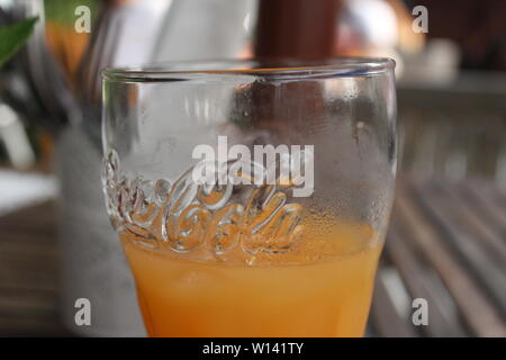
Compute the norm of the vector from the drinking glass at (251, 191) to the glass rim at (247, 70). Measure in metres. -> Roughly 0.035 m.
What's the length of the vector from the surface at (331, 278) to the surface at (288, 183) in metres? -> Around 0.034 m.
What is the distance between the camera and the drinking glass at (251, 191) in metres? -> Looks like 0.268 m.
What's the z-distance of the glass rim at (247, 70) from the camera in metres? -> 0.256 m from the camera.
